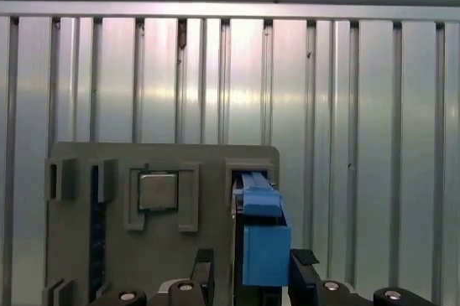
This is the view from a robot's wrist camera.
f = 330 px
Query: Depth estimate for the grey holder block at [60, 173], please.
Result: 28 centimeters.
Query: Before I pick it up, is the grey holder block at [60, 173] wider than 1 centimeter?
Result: Yes.
